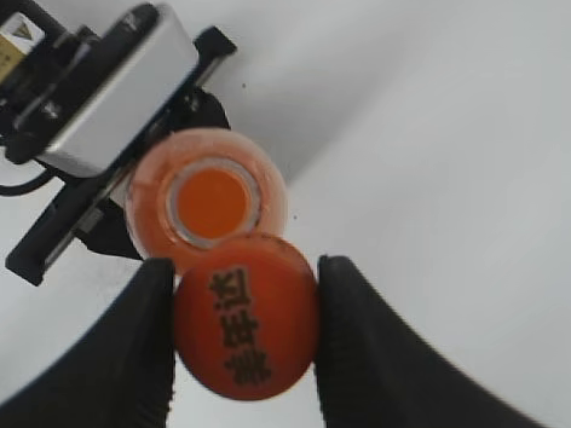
Camera distance of the surface at column 263, row 279? Reply in plain English.
About 106 mm.
Please report the distance between the lens and the surface at column 322, row 322. Reply in plain English.
The surface at column 322, row 322 sits about 110 mm away.
How far off is the surface at column 78, row 158 from whoever took this picture? Reply in plain English.
208 mm.
Tell me how far into the scene the surface at column 303, row 117 sits, measured from the camera. Reply in plain English.
Somewhere near 407 mm.
Let me know the depth of the surface at column 99, row 339. Reply in plain English.
87 mm, roughly.
Please give distance of the surface at column 78, row 158 from the surface at column 303, row 117. Reply in plain English.
About 222 mm apart.
